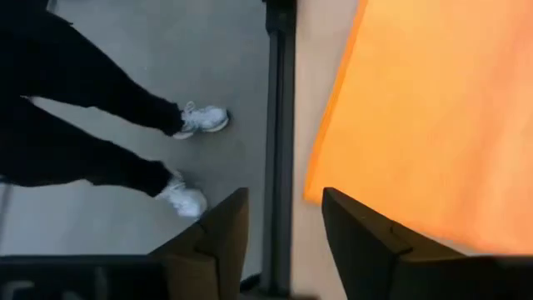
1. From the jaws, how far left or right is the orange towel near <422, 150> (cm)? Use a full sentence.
Centering the tool tip on the orange towel near <422, 150> calls for a sideways translation of 8.4 centimetres to the right.
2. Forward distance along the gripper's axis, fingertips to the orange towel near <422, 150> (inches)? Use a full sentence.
For the fingertips to be even with the orange towel near <422, 150>, the arm must advance 2.2 inches.
